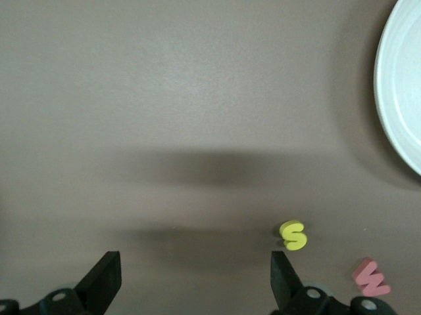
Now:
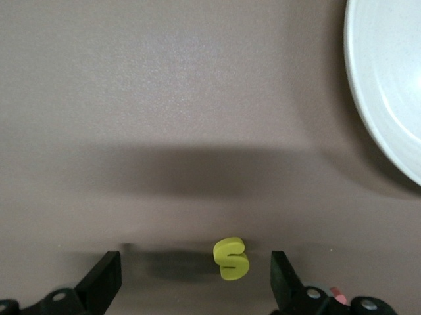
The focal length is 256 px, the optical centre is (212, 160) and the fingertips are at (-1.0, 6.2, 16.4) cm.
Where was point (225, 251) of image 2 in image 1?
[290, 229]
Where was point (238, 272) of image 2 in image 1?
[298, 244]
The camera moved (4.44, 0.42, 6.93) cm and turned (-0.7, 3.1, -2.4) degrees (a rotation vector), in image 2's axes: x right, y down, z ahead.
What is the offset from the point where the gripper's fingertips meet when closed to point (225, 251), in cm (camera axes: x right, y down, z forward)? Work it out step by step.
Same point in image 1: (290, 229)
Lens distortion: small
Without the rotation = (290, 229) rotated by (0.7, -3.1, 2.4) degrees = (272, 228)
Shift in x = 272 − 225 = 47 px
Pixels from centre = 272 − 212 = 60 px
Depth = (focal length × move right − pixels from centre × move ahead) ÷ shift = (256 × 4.44 − 60 × 6.93) ÷ 47 = (1136.64 − 415.8) ÷ 47 = 720.84 ÷ 47 = 15.3 cm
Right of the camera = (x − centre x) × depth ÷ focal length = (225 − 212) × 15.3 ÷ 256 = 0.8 cm
Down from the camera = (y − centre y) × depth ÷ focal length = (251 − 160) × 15.3 ÷ 256 = 5.4 cm
From the fingertips = (right, down, depth) − fingertips = (0.8, 5.4, 15.3) − (-1.0, 6.2, 16.4) = (1.8, -0.8, -1.1) cm
Would the fingertips close on that exact spot? yes
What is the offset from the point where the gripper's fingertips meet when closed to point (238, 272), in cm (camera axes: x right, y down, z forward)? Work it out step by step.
Same point in image 1: (298, 244)
Lens distortion: small
Without the rotation = (298, 244) rotated by (0.7, -3.1, 2.4) degrees = (279, 242)
Shift in x = 279 − 238 = 41 px
Pixels from centre = 279 − 212 = 67 px
Depth = (focal length × move right − pixels from centre × move ahead) ÷ shift = (256 × 4.44 − 67 × 6.93) ÷ 41 = (1136.64 − 464.31) ÷ 41 = 672.33 ÷ 41 = 16.4 cm
Right of the camera = (x − centre x) × depth ÷ focal length = (238 − 212) × 16.4 ÷ 256 = 1.7 cm
Down from the camera = (y − centre y) × depth ÷ focal length = (272 − 160) × 16.4 ÷ 256 = 7.2 cm
From the fingertips = (right, down, depth) − fingertips = (1.7, 7.2, 16.4) − (-1.0, 6.2, 16.4) = (2.7, 1.0, 0.0) cm
Would the fingertips close on that exact spot? maybe
